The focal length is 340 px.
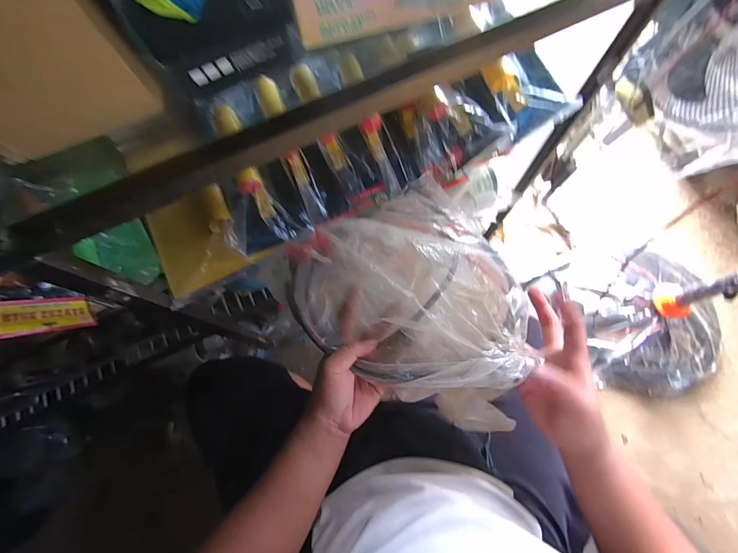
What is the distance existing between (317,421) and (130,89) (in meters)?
0.370

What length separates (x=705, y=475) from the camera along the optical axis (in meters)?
0.962

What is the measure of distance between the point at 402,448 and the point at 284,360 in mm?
580

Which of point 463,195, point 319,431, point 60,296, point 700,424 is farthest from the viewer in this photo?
point 700,424

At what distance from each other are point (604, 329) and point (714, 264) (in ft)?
1.538

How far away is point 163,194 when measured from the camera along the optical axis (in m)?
0.282

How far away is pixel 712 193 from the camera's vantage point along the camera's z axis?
1.187m

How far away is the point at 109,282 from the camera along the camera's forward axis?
389 millimetres

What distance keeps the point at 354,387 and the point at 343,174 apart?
33.2 cm

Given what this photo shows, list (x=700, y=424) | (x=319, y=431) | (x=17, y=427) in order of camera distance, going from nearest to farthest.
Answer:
(x=319, y=431) → (x=17, y=427) → (x=700, y=424)

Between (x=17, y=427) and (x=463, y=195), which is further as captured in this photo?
(x=17, y=427)

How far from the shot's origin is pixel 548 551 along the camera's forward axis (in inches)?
11.63

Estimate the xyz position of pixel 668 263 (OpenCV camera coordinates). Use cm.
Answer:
(99.8, -4.3, 112.1)

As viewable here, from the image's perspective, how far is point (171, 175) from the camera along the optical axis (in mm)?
281

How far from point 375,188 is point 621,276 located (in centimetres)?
96.9

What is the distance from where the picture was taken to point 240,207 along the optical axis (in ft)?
1.645

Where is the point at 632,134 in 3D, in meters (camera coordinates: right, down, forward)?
(0.799, -0.431, 1.022)

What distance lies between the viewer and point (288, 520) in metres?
0.349

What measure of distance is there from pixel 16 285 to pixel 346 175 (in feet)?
1.494

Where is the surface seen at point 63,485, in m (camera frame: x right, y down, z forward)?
(-0.939, 0.640, 1.034)

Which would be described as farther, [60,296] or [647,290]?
[647,290]

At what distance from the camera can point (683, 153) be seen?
69.8 cm

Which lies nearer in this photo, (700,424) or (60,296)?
(60,296)
